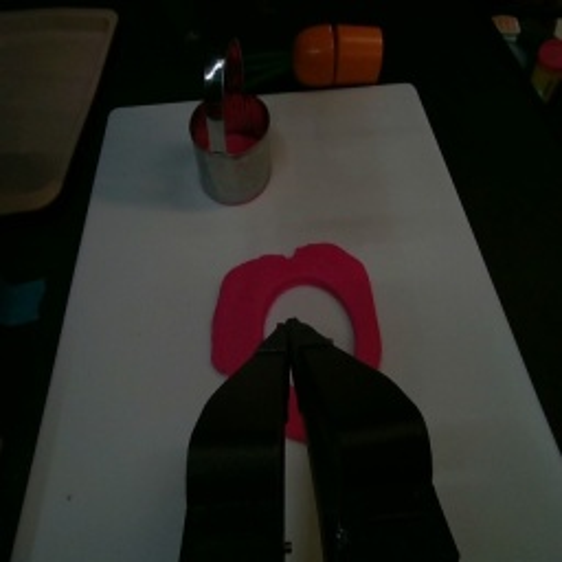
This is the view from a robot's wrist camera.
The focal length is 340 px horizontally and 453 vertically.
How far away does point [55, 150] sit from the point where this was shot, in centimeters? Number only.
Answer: 31.5
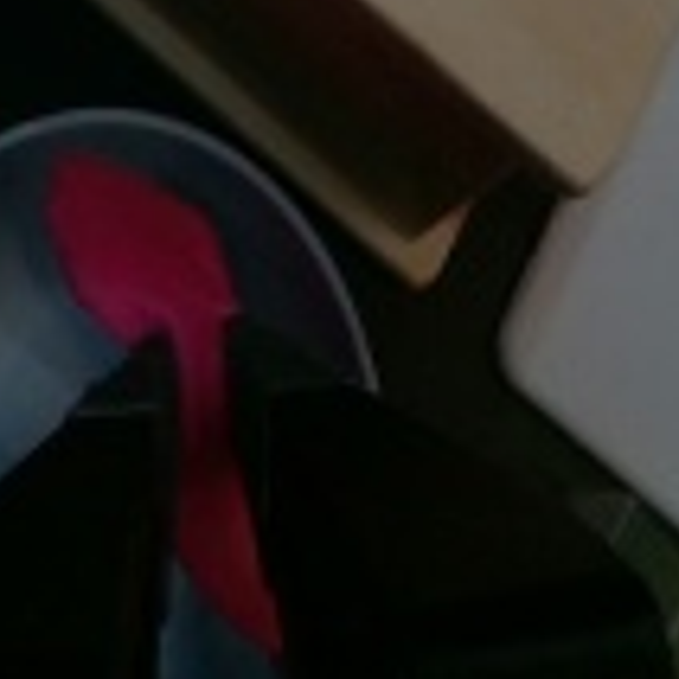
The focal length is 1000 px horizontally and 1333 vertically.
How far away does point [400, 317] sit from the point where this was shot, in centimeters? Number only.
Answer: 28.4
